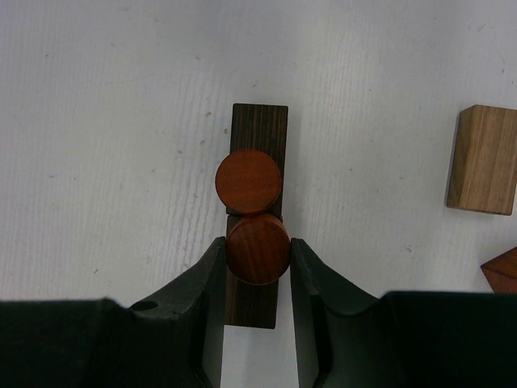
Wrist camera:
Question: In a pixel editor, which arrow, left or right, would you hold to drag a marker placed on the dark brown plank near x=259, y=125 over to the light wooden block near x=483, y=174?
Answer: right

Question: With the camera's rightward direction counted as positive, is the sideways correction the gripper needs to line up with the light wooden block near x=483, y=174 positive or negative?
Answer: positive

